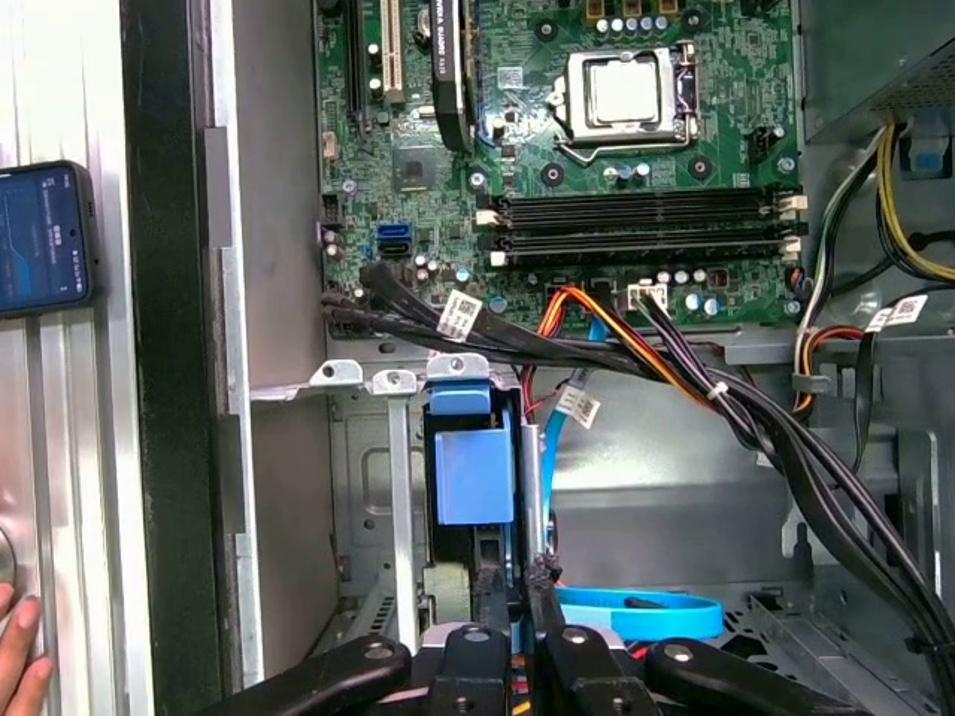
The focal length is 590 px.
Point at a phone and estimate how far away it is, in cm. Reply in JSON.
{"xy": [47, 236], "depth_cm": 31.5}
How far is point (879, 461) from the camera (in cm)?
30.1
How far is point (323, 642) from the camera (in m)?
0.268
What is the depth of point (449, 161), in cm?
30.4
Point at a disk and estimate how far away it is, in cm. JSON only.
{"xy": [475, 463], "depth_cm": 16.5}
